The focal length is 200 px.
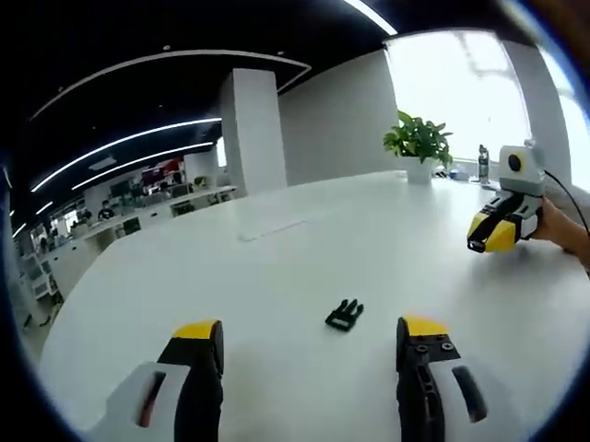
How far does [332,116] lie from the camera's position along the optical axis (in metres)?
2.517

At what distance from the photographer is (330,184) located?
0.932 meters

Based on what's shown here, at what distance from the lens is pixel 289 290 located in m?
0.188

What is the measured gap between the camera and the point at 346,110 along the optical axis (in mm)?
2307

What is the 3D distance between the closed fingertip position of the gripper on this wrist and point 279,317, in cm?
4.0

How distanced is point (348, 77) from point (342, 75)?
0.357ft

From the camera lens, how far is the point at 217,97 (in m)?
2.815

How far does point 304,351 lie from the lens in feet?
0.383

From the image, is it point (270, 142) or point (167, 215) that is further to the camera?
point (270, 142)

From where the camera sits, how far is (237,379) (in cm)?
9.5

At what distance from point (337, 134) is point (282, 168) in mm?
960

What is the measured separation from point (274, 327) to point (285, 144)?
3814mm

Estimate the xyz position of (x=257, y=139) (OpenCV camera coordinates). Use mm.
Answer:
(-632, -1277, 2428)

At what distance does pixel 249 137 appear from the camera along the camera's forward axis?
7.721ft

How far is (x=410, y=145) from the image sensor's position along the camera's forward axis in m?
0.728

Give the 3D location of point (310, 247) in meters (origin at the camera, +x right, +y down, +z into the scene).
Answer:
(0.009, 0.021, 0.279)

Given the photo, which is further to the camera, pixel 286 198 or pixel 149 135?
pixel 149 135

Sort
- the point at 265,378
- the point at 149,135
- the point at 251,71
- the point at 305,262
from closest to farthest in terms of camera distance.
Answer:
the point at 265,378, the point at 305,262, the point at 251,71, the point at 149,135

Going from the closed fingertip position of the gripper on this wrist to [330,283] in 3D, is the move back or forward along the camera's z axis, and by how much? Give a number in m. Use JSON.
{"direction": "forward", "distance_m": 0.068}

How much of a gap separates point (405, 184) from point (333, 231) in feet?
2.041

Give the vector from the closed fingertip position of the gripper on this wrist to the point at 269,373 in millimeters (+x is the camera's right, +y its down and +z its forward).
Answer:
(-19, 40, -24)

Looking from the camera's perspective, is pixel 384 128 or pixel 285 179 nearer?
pixel 384 128

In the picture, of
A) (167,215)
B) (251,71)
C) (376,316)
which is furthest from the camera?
(251,71)

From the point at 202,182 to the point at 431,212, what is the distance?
16.126 ft

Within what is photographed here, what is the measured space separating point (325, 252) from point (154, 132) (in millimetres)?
5170

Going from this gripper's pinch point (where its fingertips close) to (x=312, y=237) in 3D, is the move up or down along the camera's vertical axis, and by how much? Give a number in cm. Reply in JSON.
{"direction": "up", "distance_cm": 4.3}

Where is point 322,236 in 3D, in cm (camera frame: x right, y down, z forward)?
(3.0, 0.6, 31.5)
